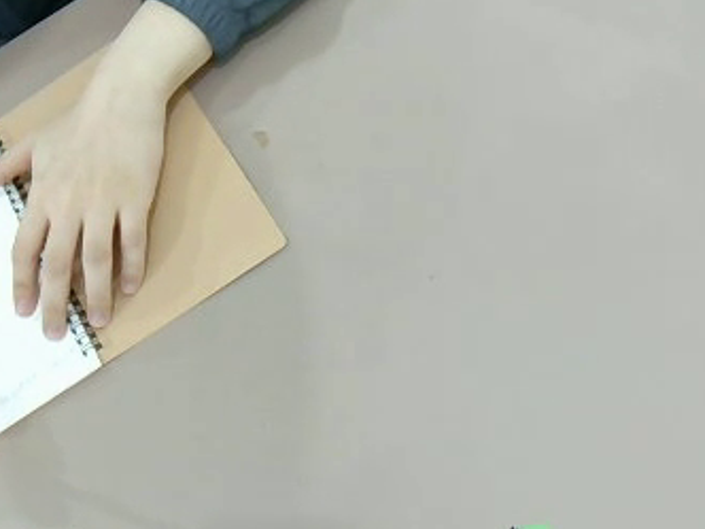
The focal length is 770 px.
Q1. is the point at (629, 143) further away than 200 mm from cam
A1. yes

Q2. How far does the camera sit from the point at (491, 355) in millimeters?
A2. 430

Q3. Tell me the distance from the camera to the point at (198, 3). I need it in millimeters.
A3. 451

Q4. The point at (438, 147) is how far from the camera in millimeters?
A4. 468

